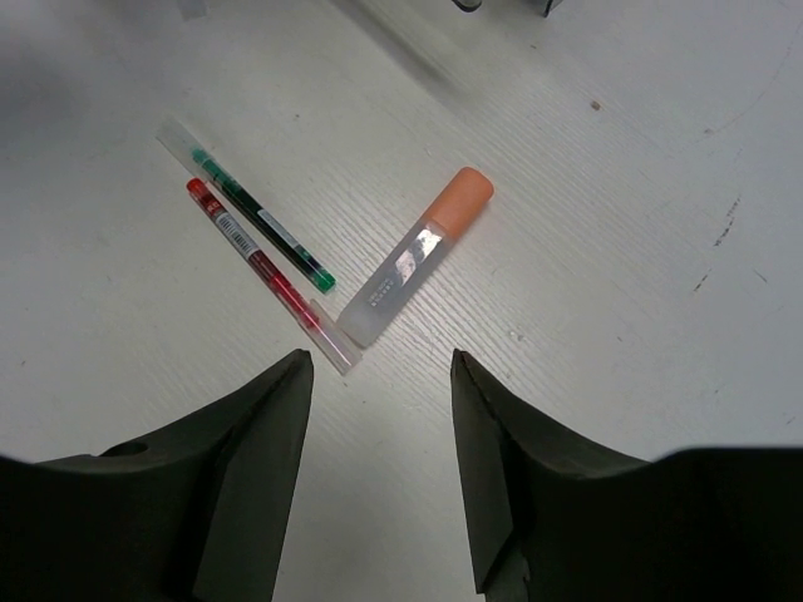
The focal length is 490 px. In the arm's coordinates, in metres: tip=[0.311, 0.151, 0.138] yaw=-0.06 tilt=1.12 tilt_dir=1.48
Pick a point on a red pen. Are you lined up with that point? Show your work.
Red pen: pixel (319, 326)
Going straight down, the gripper lands at: (379, 389)
Offset right in the picture ≈ -0.034 m
Offset up in the picture ≈ 0.034 m
Picture right, in the arm's axes = (cos(yaw), sin(yaw)) = (cos(-0.06), sin(-0.06)) = (0.998, -0.060)
Picture up, in the arm's axes = (-sin(yaw), cos(yaw)) = (0.060, 0.998)
Move = offset right × picture right + offset up × picture up = -0.034 × (0.998, -0.060) + 0.034 × (0.060, 0.998) = (-0.032, 0.036) m
Goal = tip + move = (0.311, 0.151) + (-0.032, 0.036) = (0.279, 0.187) m
Length of the move = √((-0.032)² + 0.036²) = 0.048 m
Lined up (within 0.02 m)? 0.048 ≥ 0.02, so no
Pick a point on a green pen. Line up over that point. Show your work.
Green pen: pixel (182, 144)
Going straight down, the gripper lands at: (379, 389)
Offset right in the picture ≈ -0.120 m
Offset up in the picture ≈ 0.143 m
Picture right, in the arm's axes = (cos(yaw), sin(yaw)) = (cos(-0.06), sin(-0.06)) = (0.998, -0.060)
Picture up, in the arm's axes = (-sin(yaw), cos(yaw)) = (0.060, 0.998)
Move = offset right × picture right + offset up × picture up = -0.120 × (0.998, -0.060) + 0.143 × (0.060, 0.998) = (-0.111, 0.150) m
Goal = tip + move = (0.311, 0.151) + (-0.111, 0.150) = (0.200, 0.301) m
Length of the move = √((-0.111)² + 0.150²) = 0.187 m
Lined up before moving (within 0.02 m)? 0.187 ≥ 0.02, so no
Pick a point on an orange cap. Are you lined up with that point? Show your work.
Orange cap: pixel (467, 195)
Going straight down, the gripper lands at: (379, 389)
Offset right in the picture ≈ 0.048 m
Offset up in the picture ≈ 0.107 m
Picture right, in the arm's axes = (cos(yaw), sin(yaw)) = (cos(-0.06), sin(-0.06)) = (0.998, -0.060)
Picture up, in the arm's axes = (-sin(yaw), cos(yaw)) = (0.060, 0.998)
Move = offset right × picture right + offset up × picture up = 0.048 × (0.998, -0.060) + 0.107 × (0.060, 0.998) = (0.054, 0.104) m
Goal = tip + move = (0.311, 0.151) + (0.054, 0.104) = (0.365, 0.255) m
Length of the move = √(0.054² + 0.104²) = 0.117 m
Lined up (within 0.02 m)? 0.117 ≥ 0.02, so no
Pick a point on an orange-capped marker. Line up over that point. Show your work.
Orange-capped marker: pixel (444, 222)
Going straight down, the gripper lands at: (379, 389)
Offset right in the picture ≈ 0.036 m
Offset up in the picture ≈ 0.091 m
Picture right, in the arm's axes = (cos(yaw), sin(yaw)) = (cos(-0.06), sin(-0.06)) = (0.998, -0.060)
Picture up, in the arm's axes = (-sin(yaw), cos(yaw)) = (0.060, 0.998)
Move = offset right × picture right + offset up × picture up = 0.036 × (0.998, -0.060) + 0.091 × (0.060, 0.998) = (0.041, 0.089) m
Goal = tip + move = (0.311, 0.151) + (0.041, 0.089) = (0.352, 0.240) m
Length of the move = √(0.041² + 0.089²) = 0.098 m
Lined up before moving (within 0.02 m)? 0.098 ≥ 0.02, so no
